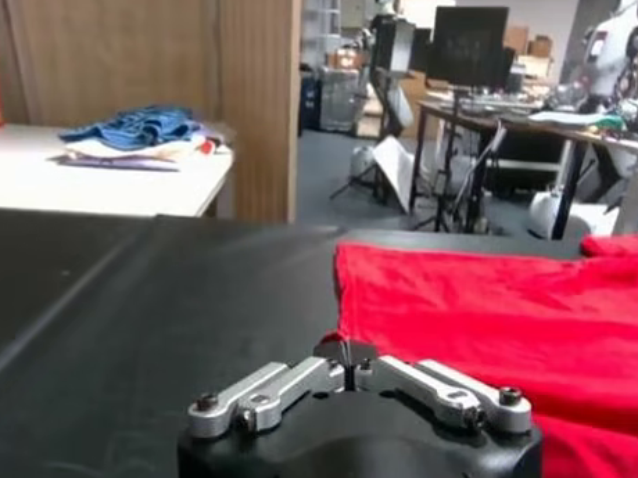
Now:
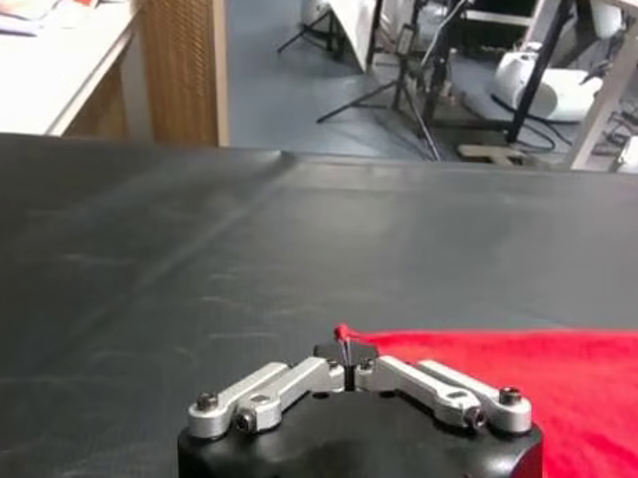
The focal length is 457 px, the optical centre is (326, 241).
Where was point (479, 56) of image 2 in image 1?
[514, 198]
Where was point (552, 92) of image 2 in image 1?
[583, 223]
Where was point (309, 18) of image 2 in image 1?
[358, 171]
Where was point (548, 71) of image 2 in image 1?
[575, 205]
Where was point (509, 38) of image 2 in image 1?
[542, 181]
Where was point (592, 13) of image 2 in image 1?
[611, 157]
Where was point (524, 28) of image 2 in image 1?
[554, 173]
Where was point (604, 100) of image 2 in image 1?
[623, 224]
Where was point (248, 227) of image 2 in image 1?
[319, 259]
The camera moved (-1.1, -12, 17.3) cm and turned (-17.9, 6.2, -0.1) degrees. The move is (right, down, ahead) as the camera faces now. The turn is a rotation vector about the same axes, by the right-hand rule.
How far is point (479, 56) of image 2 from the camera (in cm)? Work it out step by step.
Same point in image 1: (514, 198)
Lens distortion: small
Without the rotation = (514, 198) rotated by (17.9, -6.2, 0.1) degrees = (471, 50)
Parallax in x = 471 − 479 = -8 px, too small to triangulate
Estimated depth ≈ 345.3 cm
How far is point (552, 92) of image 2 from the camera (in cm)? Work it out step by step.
Same point in image 1: (583, 223)
Lens distortion: small
Without the rotation = (583, 223) rotated by (17.9, -6.2, 0.1) degrees = (535, 79)
Parallax in x = 535 − 552 = -17 px
Pixels from centre = 535 − 326 = 209 px
Depth = (focal length × move right − pixels from centre × move ahead) / parallax = (457 × (-1.1) − 209 × 17.3) / (-17) = (-502.7 − 3615.7) / (-17) = -4118.4 / (-17) = 242.3 cm
